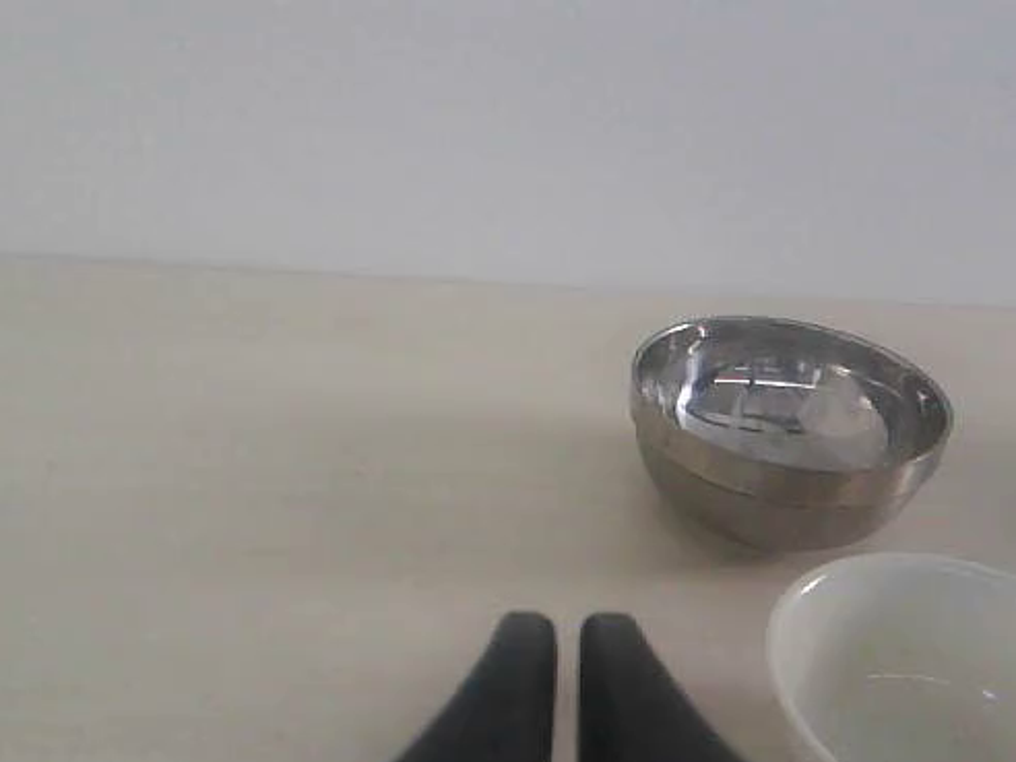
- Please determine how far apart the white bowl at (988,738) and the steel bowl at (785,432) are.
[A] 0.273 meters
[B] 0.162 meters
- B
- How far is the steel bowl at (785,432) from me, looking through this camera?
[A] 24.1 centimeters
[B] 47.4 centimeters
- B
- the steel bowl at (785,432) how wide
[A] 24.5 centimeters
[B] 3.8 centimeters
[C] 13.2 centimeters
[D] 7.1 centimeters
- C
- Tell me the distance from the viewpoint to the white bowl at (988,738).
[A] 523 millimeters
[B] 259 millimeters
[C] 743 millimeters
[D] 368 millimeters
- D
